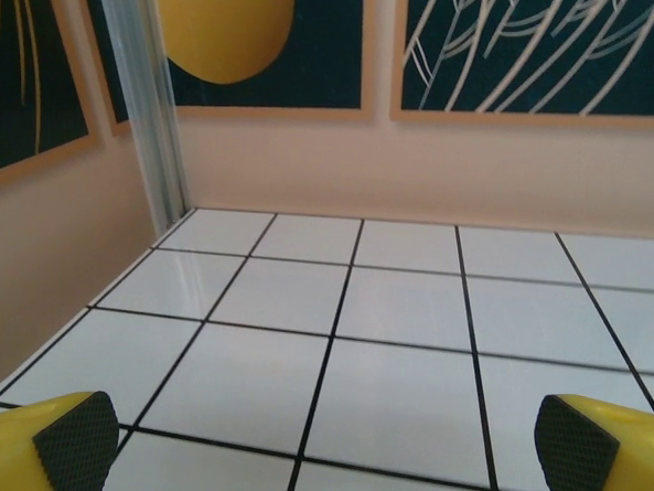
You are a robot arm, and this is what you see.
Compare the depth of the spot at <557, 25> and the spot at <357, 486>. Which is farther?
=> The spot at <557, 25>.
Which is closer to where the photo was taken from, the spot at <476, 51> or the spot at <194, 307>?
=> The spot at <194, 307>.
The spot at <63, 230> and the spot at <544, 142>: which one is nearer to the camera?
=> The spot at <63, 230>.
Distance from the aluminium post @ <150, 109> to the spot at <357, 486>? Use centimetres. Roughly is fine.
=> 43 cm.
